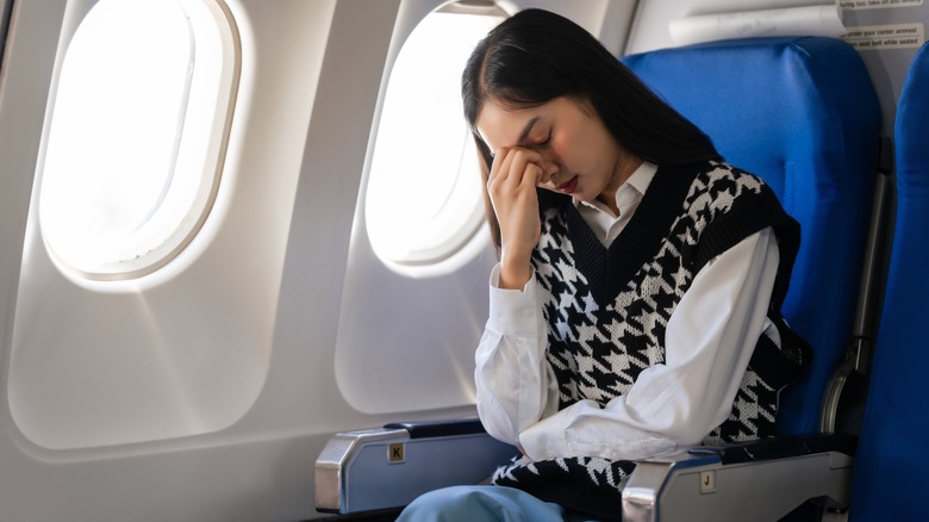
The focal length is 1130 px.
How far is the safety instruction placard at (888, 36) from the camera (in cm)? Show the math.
Opposite edges: (841, 37), (924, 35)
Actual span ≈ 20.1 cm
Span in the image = √((924 − 841)² + (37 − 35)²) = 83 px
Depth = focal length × actual span / span in the image = 1130 × 20.1 / 83 = 273.7 cm
